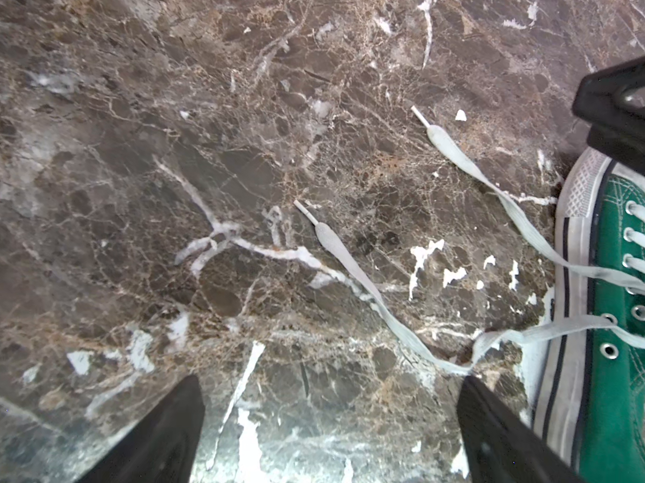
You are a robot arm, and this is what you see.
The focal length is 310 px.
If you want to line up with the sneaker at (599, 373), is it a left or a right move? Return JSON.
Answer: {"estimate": "right"}
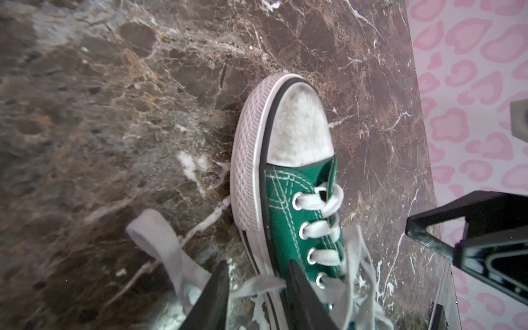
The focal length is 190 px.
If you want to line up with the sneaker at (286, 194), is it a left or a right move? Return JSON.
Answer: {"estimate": "right"}
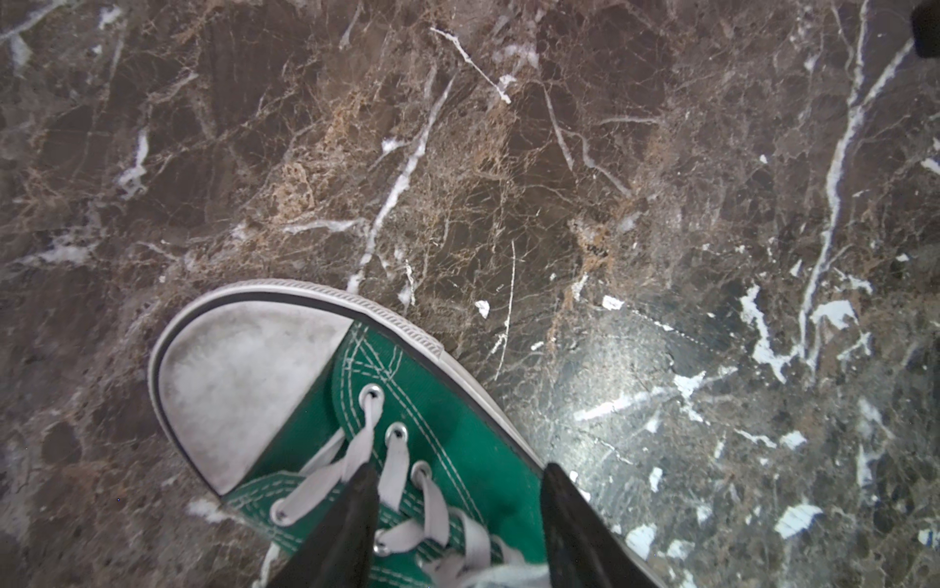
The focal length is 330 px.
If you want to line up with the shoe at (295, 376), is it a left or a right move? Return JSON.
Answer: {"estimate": "left"}
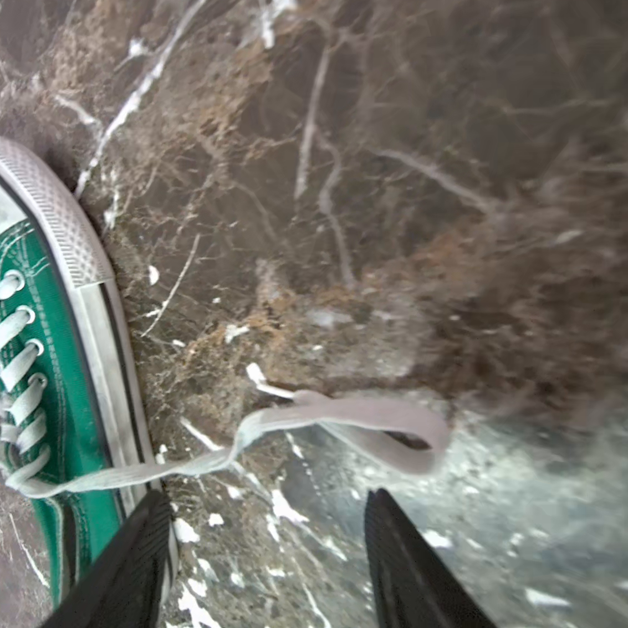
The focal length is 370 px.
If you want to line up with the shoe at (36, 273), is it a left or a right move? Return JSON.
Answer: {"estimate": "left"}
